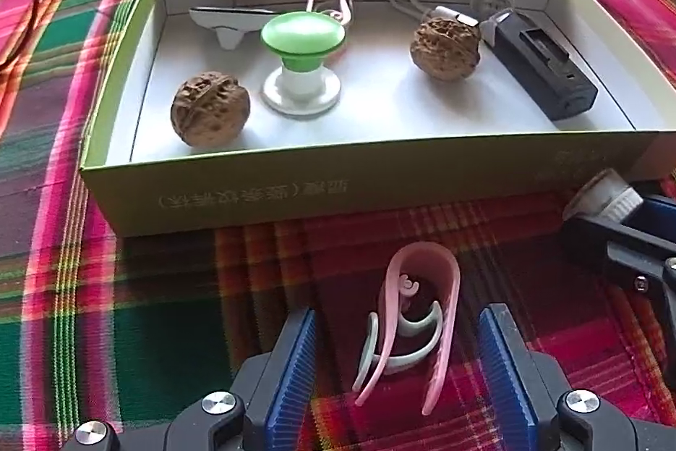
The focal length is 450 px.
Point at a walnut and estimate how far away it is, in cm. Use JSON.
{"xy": [210, 103], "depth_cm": 14.3}
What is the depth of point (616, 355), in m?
0.136
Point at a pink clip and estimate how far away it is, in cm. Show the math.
Pixel: (419, 260)
Edge pixels: (370, 317), (452, 337)
Size in pixels = sqrt((452 - 370)**2 + (337 - 317)**2) = 84 px
True size ~ 2.3 cm
Distance = focal length * true size / size in pixels = 450 * 2.3 / 84 = 12.3 cm
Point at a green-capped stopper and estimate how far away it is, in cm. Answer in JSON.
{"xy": [303, 38], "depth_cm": 15.7}
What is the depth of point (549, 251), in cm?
15.7
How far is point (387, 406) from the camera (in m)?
0.117
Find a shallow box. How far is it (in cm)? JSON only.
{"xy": [403, 140], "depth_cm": 12.5}
